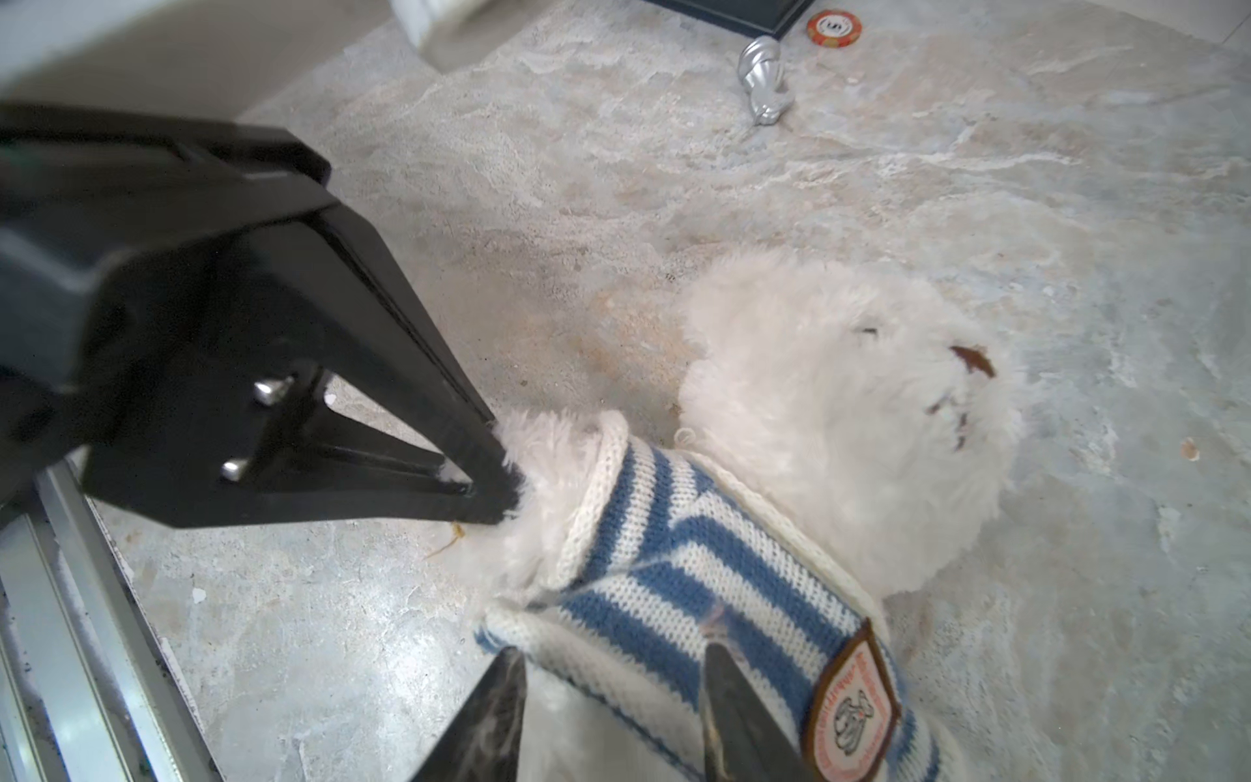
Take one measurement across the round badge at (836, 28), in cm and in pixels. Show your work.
Real size ≈ 4.1 cm
Endpoints: (806, 28), (861, 28)
Size in pixels = 861 - 806 = 55 px
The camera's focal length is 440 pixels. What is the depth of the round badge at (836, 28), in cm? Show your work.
Distance from the camera = focal length × real size / size in pixels = 440 × 4.1 / 55 = 32.8 cm
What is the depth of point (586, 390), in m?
0.247
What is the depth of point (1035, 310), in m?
0.241
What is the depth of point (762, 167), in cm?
29.7
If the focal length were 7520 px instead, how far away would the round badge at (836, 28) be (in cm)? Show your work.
Distance from the camera = focal length × real size / size in pixels = 7520 × 4.1 / 55 = 560.6 cm
